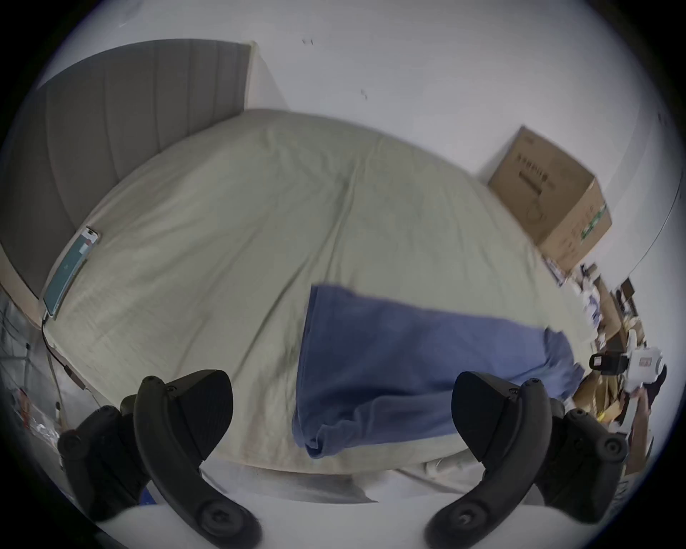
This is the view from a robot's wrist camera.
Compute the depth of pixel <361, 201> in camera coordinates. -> 14.4 inches
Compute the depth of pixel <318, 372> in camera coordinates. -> 6.8 inches
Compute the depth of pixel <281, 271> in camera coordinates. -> 9.0 inches
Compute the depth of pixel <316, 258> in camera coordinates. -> 10.0 inches
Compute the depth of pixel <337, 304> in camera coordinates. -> 8.8 inches
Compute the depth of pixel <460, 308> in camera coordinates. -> 10.8 inches
